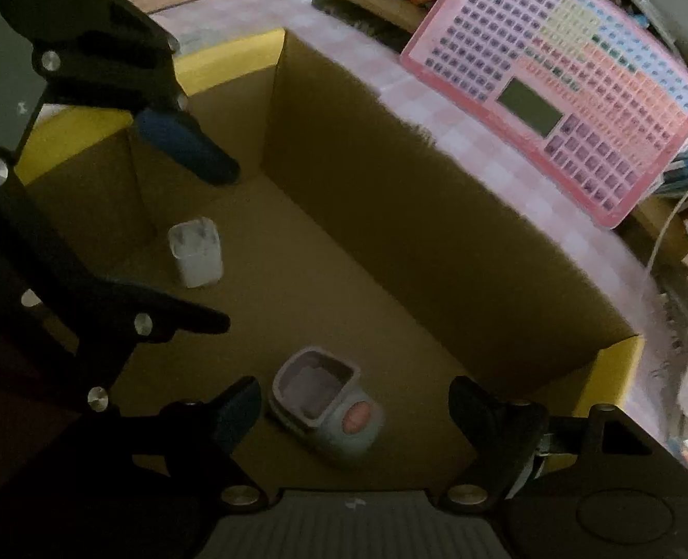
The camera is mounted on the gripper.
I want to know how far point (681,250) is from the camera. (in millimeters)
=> ~314 mm.
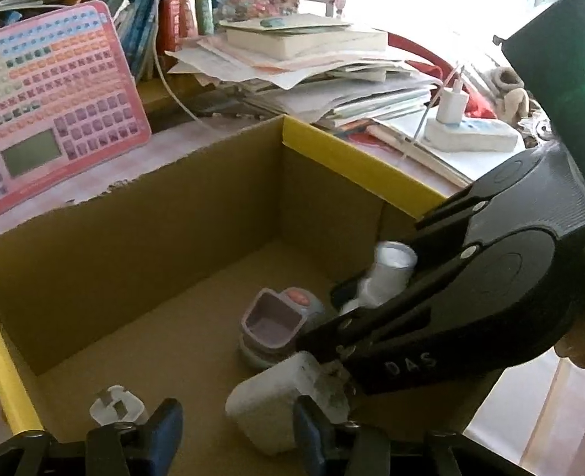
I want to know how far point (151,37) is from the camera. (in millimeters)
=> ~562 mm.
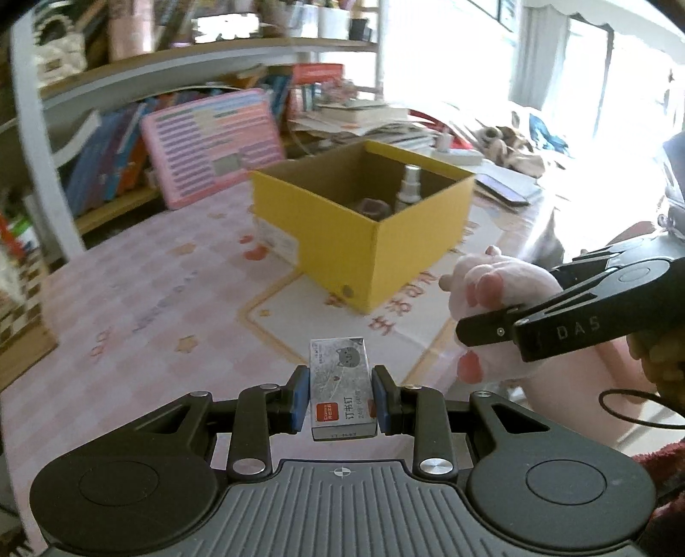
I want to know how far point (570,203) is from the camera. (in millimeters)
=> ~1598 mm.
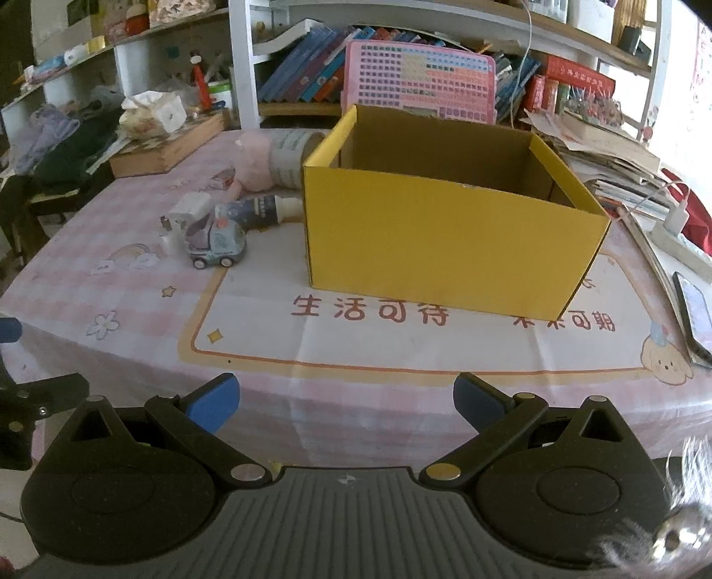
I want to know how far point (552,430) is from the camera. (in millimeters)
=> ~70 mm.
